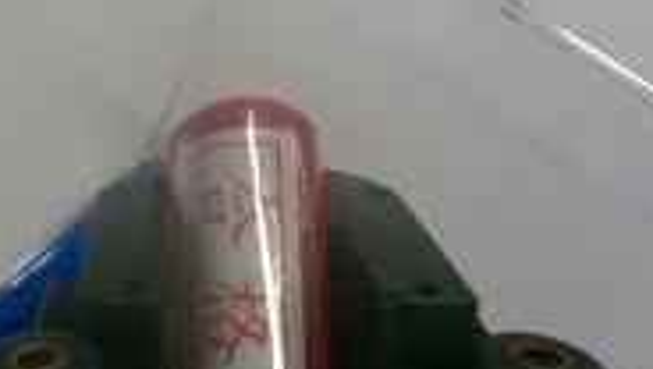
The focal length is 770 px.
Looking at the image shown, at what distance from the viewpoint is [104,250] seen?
83 mm

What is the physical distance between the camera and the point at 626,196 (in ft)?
0.829

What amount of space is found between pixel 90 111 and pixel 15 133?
0.91 inches

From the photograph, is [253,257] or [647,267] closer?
[253,257]

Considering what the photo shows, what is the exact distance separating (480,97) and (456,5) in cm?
3.1

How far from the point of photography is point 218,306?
0.090 m

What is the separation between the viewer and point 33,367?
0.069 metres

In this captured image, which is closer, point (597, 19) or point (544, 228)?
point (544, 228)

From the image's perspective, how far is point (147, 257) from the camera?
8.3 centimetres

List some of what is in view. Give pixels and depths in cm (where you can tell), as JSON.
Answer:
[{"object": "clear lid", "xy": [558, 179]}, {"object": "stamp", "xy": [250, 285], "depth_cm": 9.1}]

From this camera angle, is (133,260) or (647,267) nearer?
(133,260)

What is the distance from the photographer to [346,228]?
0.305 ft

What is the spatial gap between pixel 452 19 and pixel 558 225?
0.072 metres

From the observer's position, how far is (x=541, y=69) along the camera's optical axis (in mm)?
270

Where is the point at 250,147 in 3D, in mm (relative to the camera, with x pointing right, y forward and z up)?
(-10, 97, 5)

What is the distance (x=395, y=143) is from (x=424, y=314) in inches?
6.50

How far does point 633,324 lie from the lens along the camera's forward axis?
230mm

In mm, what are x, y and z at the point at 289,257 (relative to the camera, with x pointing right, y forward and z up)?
(-5, 94, -9)
